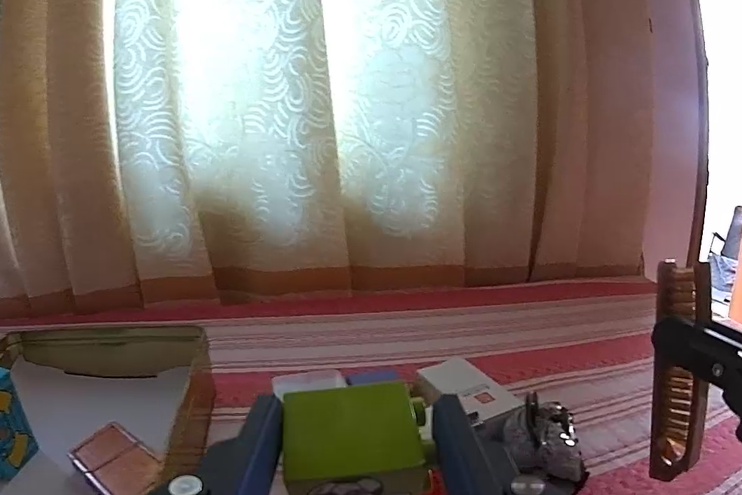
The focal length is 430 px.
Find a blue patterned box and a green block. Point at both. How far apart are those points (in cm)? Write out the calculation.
Blue patterned box: at (5, 445), depth: about 18.5 cm
Green block: at (351, 442), depth: about 10.6 cm
Offset in the image plane: about 22.2 cm
Depth offset = 18.5 - 10.6 = 7.9 cm
Straight-line distance = sqrt(offset in the image plane^2 + depth offset^2) = sqrt(22.2^2 + 7.9^2) = 23.6 cm
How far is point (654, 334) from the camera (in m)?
0.15
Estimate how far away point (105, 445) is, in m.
0.21
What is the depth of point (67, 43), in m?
0.32
